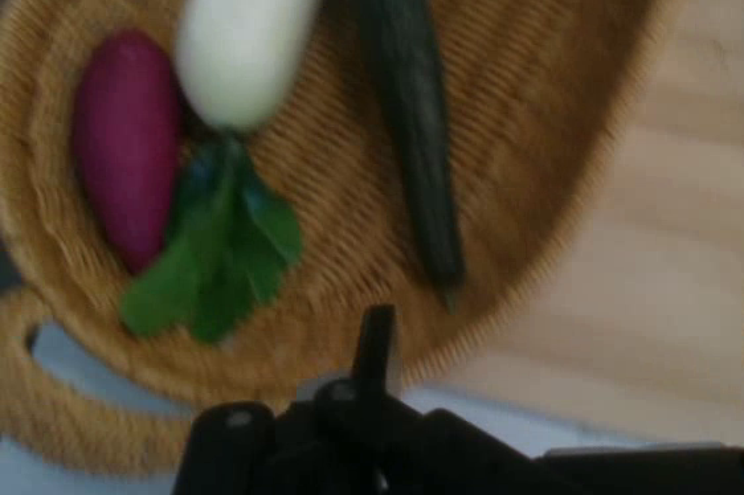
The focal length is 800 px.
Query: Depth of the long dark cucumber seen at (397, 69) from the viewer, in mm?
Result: 361
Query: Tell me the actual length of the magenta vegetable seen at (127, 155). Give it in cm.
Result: 11.1
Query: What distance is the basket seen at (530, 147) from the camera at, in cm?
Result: 38.6
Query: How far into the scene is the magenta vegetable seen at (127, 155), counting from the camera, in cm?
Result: 35.8
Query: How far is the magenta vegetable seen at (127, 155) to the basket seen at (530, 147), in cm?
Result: 18.5
